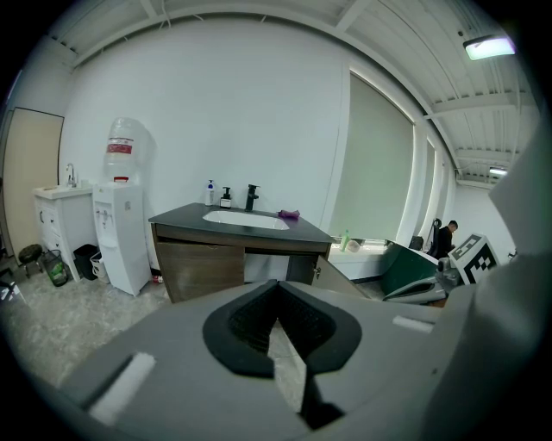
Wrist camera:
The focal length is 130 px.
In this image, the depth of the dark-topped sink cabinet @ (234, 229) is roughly 499 mm.
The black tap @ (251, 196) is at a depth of 830 mm.
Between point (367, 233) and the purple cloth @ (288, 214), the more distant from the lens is point (367, 233).
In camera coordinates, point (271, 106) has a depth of 761 mm.
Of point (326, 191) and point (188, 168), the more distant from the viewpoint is point (326, 191).
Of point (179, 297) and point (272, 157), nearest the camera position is point (179, 297).
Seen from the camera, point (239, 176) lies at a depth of 853 mm.
